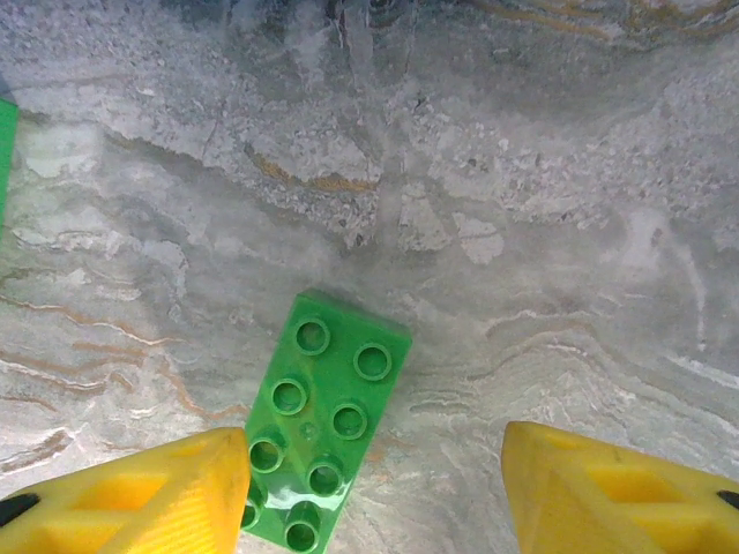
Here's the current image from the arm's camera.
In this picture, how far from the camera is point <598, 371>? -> About 0.130 m.
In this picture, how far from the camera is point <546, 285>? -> About 0.129 m.
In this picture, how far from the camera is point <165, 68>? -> About 0.130 m.
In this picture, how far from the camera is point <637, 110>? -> About 0.126 m.
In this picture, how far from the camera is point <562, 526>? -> About 0.067 m.
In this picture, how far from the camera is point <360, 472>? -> About 0.134 m.
